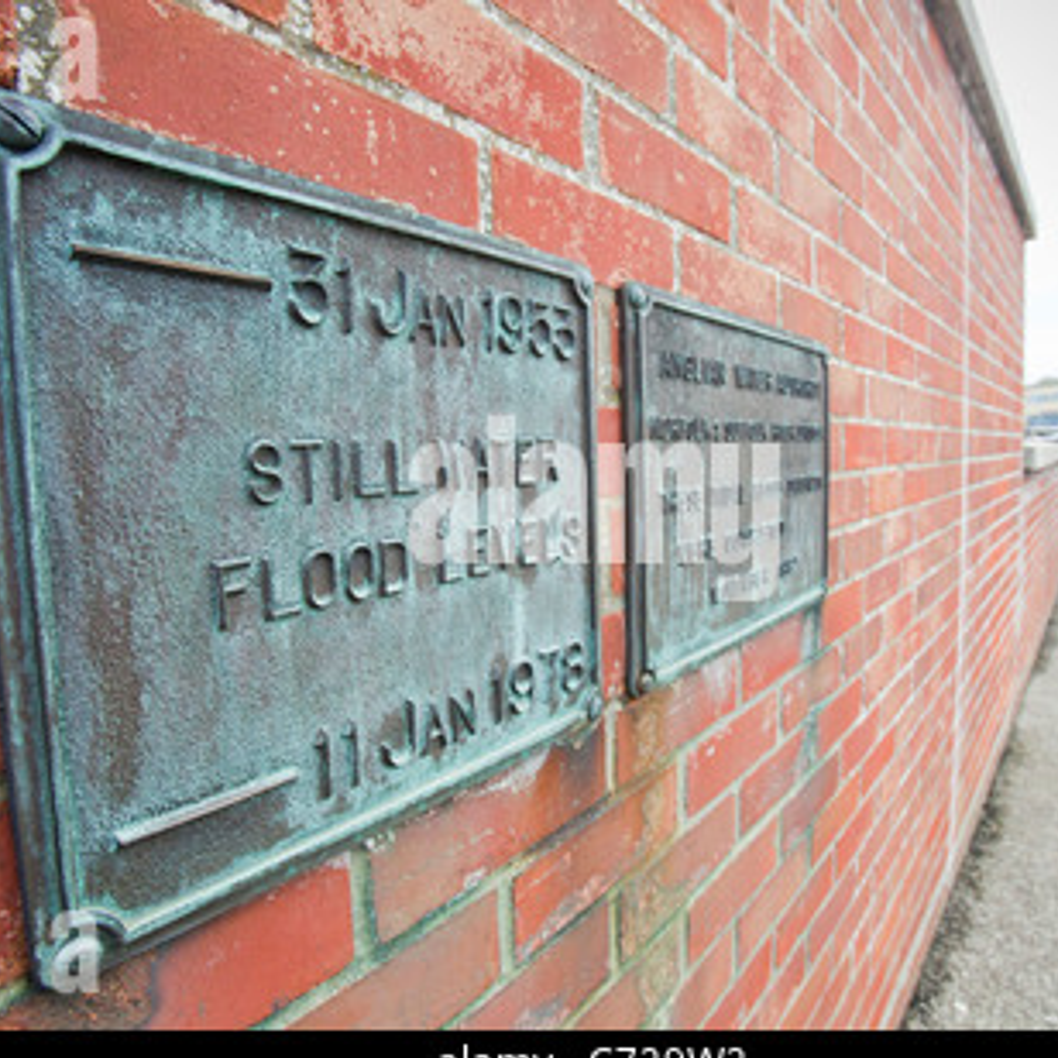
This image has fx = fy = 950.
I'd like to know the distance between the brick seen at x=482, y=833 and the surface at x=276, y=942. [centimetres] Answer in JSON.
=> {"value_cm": 11.5}
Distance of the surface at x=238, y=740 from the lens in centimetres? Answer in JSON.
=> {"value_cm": 44.0}
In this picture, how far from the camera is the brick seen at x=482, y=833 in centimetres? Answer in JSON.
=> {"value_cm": 51.5}
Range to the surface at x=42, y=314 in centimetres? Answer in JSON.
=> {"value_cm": 40.4}
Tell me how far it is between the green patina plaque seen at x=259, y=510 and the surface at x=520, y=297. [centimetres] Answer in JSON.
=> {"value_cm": 17.7}
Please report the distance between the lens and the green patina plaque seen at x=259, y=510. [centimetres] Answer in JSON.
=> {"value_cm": 43.8}
